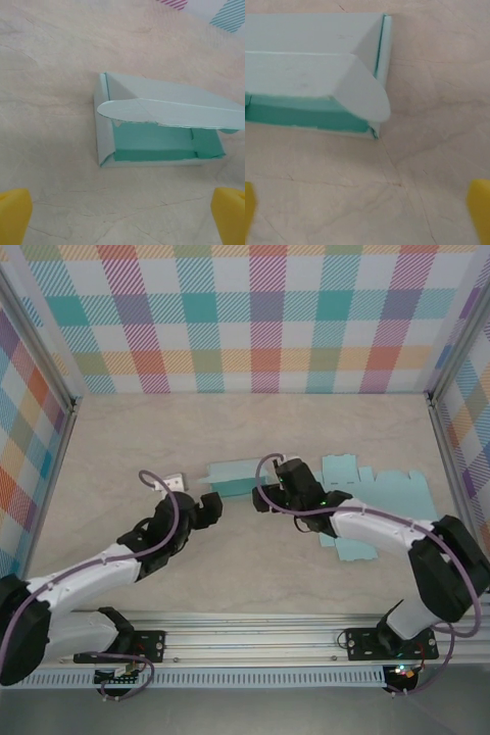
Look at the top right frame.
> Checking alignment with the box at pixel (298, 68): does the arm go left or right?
left
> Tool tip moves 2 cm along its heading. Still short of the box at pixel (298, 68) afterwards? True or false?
true
